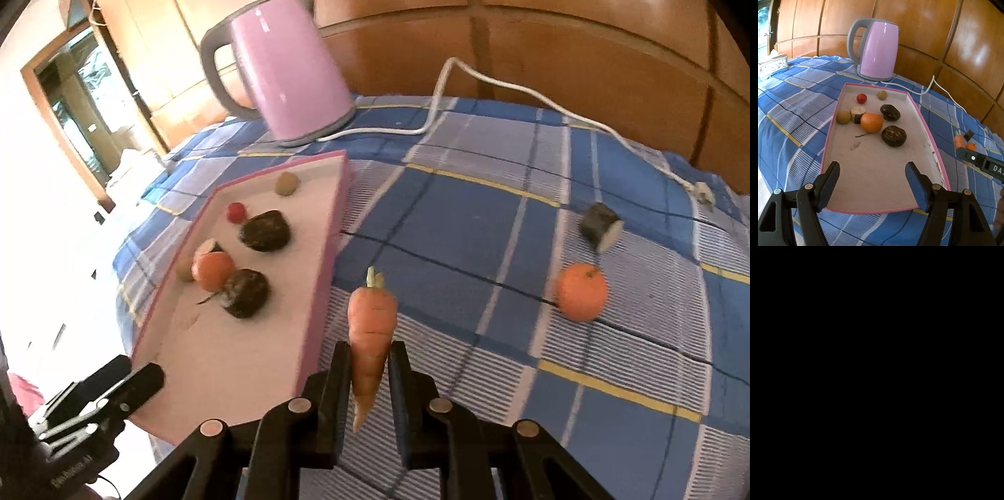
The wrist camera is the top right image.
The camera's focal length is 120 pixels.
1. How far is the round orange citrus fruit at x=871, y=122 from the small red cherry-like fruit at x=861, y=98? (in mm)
99 mm
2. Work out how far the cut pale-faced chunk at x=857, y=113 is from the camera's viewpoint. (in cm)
22.1 cm
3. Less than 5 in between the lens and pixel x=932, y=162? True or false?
false
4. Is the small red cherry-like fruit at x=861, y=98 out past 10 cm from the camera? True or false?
true
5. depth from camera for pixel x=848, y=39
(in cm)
31.4 cm
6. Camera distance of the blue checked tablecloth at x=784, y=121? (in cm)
19.1 cm
